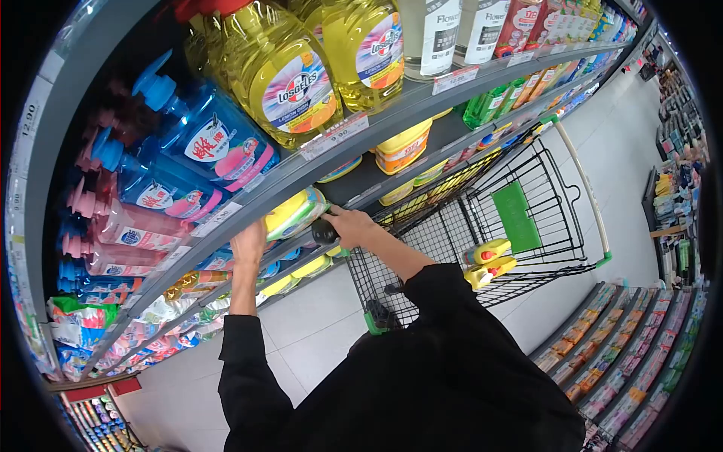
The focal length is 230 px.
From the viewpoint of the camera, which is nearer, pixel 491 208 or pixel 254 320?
pixel 254 320

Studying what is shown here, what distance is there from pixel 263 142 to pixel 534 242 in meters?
0.910

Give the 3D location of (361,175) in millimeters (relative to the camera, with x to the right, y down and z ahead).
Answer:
(-7, -146, 724)

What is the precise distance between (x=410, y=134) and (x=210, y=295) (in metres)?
0.798

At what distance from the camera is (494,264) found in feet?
2.545

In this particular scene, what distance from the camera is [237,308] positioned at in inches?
14.75

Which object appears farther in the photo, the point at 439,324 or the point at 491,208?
the point at 491,208

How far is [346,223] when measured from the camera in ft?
1.685

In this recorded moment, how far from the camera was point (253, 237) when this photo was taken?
396 mm

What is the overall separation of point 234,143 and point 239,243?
8.90 inches

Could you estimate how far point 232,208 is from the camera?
0.309 metres

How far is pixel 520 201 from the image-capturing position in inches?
28.67

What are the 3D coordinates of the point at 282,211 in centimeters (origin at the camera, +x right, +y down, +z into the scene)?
(-16.2, -2.1, 44.8)

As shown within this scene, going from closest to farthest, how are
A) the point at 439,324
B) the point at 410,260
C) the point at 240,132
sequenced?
the point at 240,132 → the point at 439,324 → the point at 410,260

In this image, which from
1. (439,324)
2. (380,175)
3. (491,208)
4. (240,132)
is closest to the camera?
(240,132)

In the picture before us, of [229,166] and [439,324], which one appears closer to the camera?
[229,166]

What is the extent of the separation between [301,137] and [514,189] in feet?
2.573

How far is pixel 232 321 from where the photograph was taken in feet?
1.202

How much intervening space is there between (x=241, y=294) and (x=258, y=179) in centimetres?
22.9

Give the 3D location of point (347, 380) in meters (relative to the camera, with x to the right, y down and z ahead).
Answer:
(-0.028, 0.285, 0.345)

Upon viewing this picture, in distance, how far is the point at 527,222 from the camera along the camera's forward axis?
0.714 metres

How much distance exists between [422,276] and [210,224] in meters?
0.346

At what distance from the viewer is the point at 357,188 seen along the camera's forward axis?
73.5 centimetres
